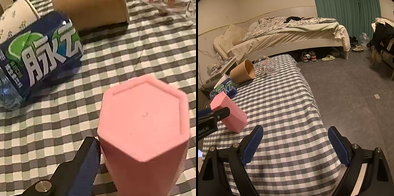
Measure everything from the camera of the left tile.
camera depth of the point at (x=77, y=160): 0.10m
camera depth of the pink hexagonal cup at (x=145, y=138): 0.11m
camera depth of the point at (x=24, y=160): 0.22m
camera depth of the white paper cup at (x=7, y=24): 0.27m
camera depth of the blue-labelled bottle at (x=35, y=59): 0.23m
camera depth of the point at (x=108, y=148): 0.12m
